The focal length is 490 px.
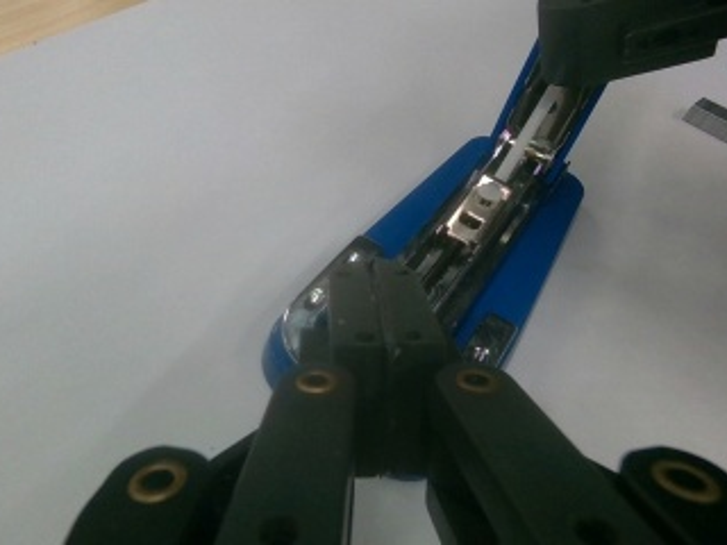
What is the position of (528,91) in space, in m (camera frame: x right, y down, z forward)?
(0.056, -0.062, 0.174)

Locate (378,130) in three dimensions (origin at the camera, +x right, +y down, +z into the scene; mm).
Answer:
(6, -61, 215)

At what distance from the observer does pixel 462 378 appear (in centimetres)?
6.9

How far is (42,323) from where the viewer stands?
134 mm

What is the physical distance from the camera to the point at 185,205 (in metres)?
0.171

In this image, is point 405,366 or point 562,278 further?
point 562,278

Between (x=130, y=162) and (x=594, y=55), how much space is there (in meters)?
0.156

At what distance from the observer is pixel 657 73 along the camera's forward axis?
0.284 m

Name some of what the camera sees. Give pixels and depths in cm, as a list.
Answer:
- small staple strip (716, 116): 24.4 cm

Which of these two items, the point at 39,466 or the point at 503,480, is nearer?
the point at 503,480

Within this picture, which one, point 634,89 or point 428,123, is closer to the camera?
point 428,123

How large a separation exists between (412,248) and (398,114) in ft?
0.358

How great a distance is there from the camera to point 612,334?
163 mm

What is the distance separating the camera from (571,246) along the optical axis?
0.611ft

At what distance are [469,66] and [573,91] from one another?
3.72 inches

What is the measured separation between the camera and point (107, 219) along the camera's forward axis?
16.1cm

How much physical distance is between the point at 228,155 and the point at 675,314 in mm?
169

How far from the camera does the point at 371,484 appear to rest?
0.121 meters
